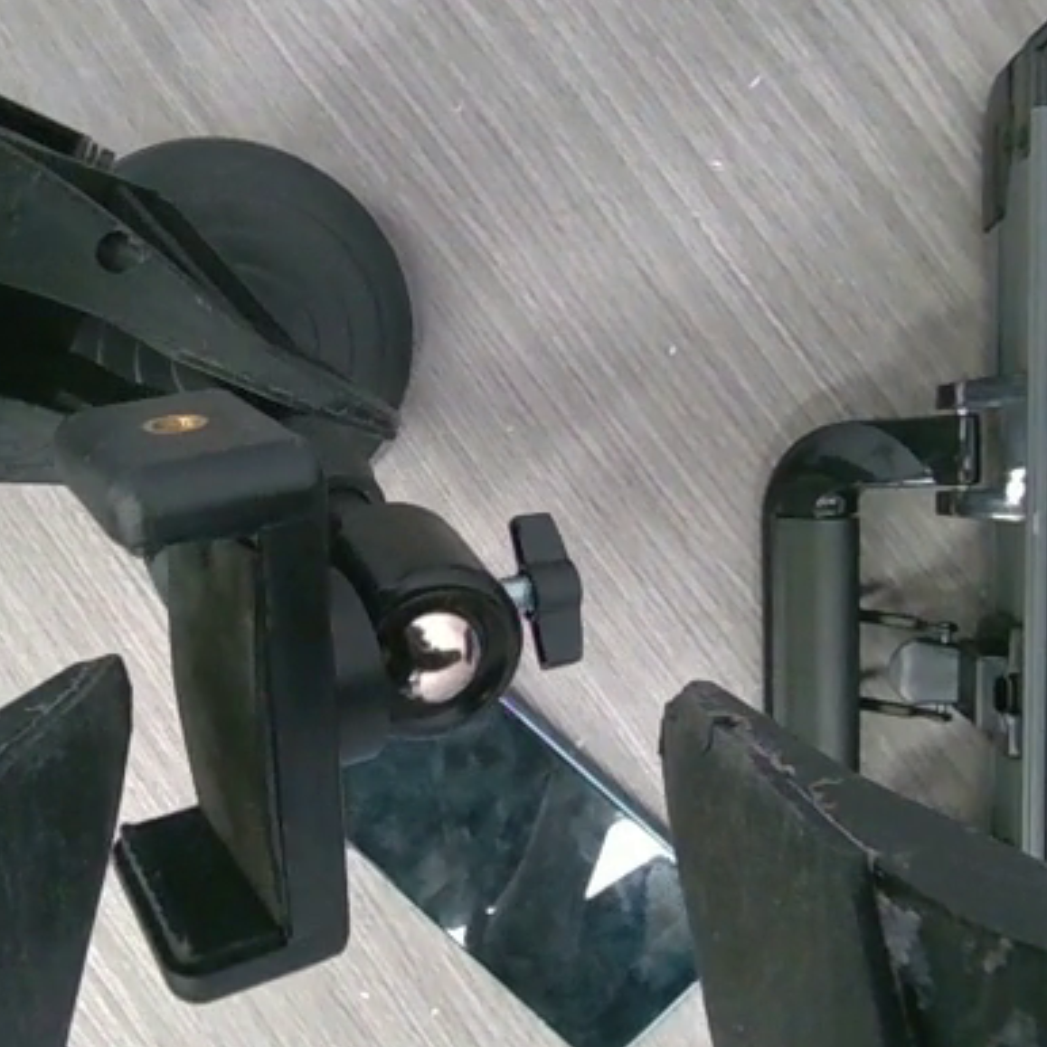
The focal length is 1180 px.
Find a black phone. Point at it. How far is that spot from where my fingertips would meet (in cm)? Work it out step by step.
Where the fingertips would meet: at (388, 692), depth ≈ 14.9 cm
Black phone: at (489, 825), depth ≈ 36.4 cm
Forward = object depth - fingertip depth = 36.4 - 14.9 = 21.5 cm
Right of the fingertips ≈ 2.7 cm
Down from the fingertips ≈ 6.6 cm
Distance = sqrt(forward^2 + right^2 + down^2) = sqrt(21.5^2 + 2.7^2 + 6.6^2) = 22.7 cm
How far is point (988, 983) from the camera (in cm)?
6.4
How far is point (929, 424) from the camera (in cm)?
29.7
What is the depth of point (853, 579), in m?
0.319
